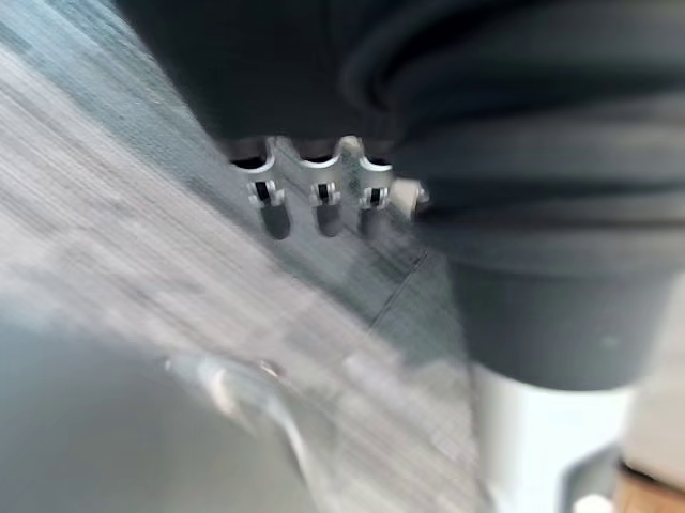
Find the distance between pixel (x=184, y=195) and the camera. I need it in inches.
21.6 inches.

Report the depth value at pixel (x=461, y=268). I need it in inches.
2.6 inches.

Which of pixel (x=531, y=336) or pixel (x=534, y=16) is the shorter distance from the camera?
Pixel (x=534, y=16).

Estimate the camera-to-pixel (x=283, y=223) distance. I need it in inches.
7.5 inches.

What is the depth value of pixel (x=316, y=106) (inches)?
2.8 inches.

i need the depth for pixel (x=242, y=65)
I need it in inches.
2.6 inches.

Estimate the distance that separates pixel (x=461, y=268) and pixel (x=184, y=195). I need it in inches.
22.9 inches.

